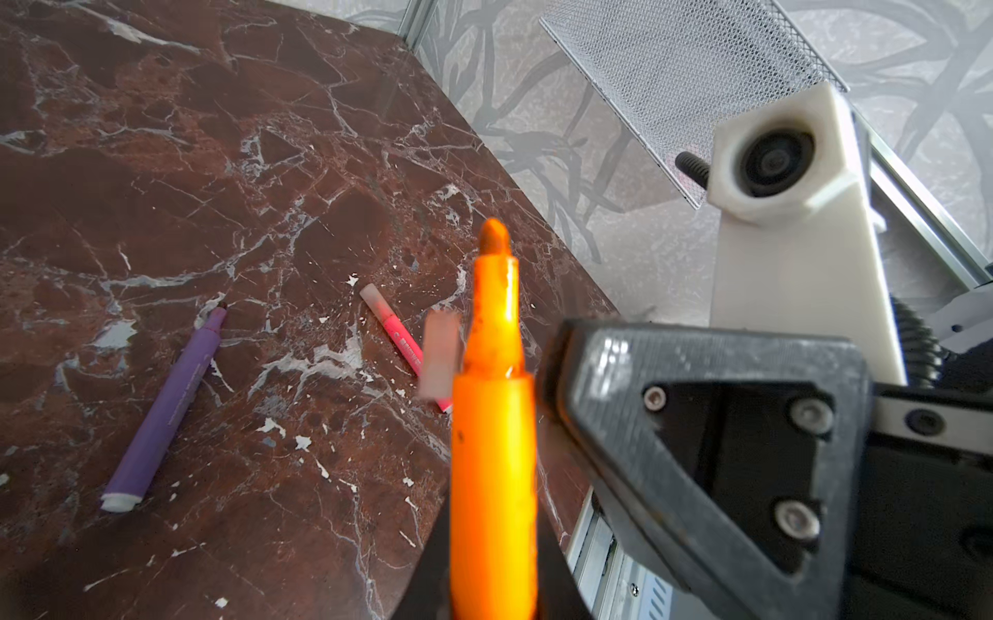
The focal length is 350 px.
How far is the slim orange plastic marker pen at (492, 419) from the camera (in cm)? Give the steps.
True size ≈ 1.4 cm
Edges: (452, 419), (534, 419)
Size in pixels = 534 - 452 = 82 px
Distance = focal length × true size / size in pixels = 350 × 1.4 / 82 = 6.0 cm
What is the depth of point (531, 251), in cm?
55.3
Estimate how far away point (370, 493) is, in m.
0.251
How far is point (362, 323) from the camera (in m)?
0.314
